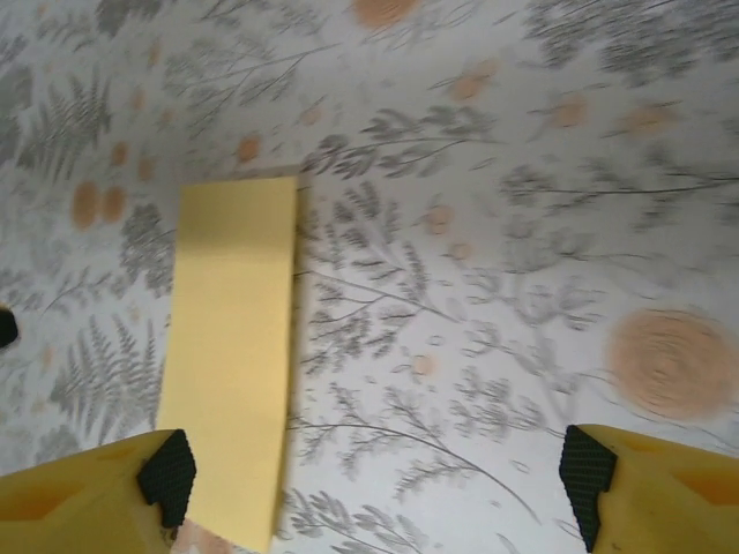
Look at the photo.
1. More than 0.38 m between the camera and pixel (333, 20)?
no
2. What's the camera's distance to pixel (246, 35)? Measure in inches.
11.2 in
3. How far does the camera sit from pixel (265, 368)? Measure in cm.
25.3 cm
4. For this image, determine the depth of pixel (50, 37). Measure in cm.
41.8 cm
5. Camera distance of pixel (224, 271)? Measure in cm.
27.5 cm
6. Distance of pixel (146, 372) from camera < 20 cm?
no
